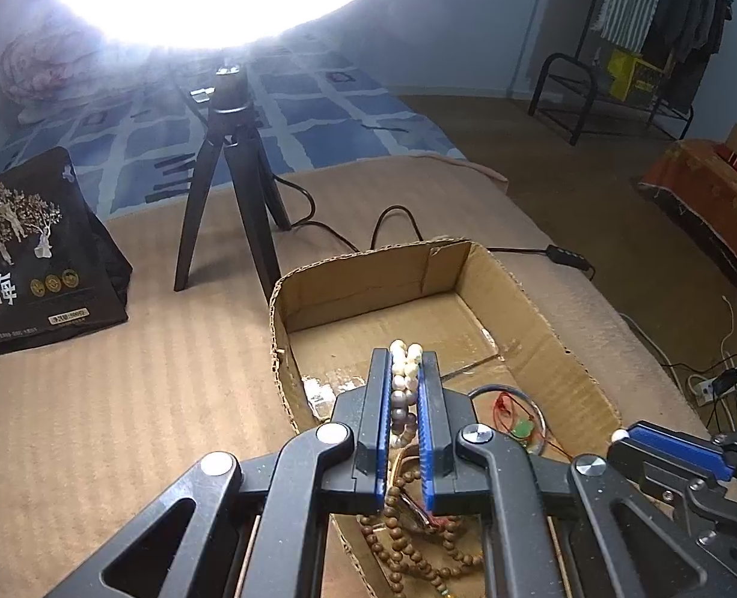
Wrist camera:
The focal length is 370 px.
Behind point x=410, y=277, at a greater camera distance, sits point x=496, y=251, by 82 millimetres.
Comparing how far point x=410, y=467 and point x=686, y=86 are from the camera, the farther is point x=686, y=86.
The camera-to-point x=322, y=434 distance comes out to 82 millimetres.
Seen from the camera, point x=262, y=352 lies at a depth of 285 millimetres.
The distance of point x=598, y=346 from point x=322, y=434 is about 325 millimetres.
